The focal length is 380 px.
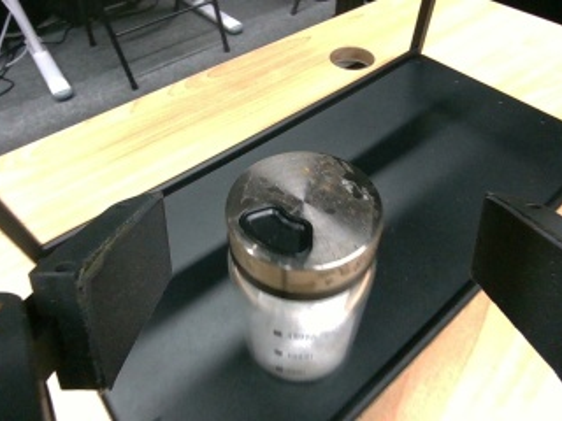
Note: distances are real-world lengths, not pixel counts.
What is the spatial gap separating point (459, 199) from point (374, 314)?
0.354 ft

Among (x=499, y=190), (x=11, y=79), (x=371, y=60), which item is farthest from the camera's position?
(x=11, y=79)

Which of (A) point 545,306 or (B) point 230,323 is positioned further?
(B) point 230,323

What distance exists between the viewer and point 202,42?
198.0 centimetres

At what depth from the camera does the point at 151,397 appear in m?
0.182

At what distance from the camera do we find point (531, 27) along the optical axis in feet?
1.428

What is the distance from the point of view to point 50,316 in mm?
66

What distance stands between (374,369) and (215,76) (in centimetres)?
30.7

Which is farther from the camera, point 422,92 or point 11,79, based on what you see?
point 11,79

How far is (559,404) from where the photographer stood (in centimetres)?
17.4

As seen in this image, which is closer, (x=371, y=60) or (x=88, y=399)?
(x=88, y=399)

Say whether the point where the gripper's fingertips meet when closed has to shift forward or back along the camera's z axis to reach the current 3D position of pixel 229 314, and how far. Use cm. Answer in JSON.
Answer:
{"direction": "forward", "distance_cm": 9.8}

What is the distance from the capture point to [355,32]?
0.439m

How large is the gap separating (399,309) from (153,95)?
28.7 cm

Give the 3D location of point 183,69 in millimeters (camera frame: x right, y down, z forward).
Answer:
(-459, -668, 1811)

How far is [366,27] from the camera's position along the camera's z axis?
447 mm

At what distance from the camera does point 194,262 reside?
0.232 meters

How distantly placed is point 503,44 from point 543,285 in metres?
0.425

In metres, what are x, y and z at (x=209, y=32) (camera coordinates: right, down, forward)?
(-0.382, -0.960, 2.059)

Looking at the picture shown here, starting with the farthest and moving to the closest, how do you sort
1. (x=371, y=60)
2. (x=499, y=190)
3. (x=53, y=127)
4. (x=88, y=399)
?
(x=53, y=127) > (x=371, y=60) > (x=499, y=190) > (x=88, y=399)

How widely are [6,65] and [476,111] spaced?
2.225m

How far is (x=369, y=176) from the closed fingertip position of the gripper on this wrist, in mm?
172

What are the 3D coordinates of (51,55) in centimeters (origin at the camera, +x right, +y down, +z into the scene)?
(-114.9, -78.1, 193.3)

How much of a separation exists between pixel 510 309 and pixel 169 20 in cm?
242.0

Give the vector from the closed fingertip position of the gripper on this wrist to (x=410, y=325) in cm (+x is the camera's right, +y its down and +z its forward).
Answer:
(5.6, 5.9, 8.9)

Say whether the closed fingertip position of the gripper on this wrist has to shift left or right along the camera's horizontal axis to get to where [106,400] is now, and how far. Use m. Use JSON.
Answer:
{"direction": "left", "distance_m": 0.096}

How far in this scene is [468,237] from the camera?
23.4 centimetres
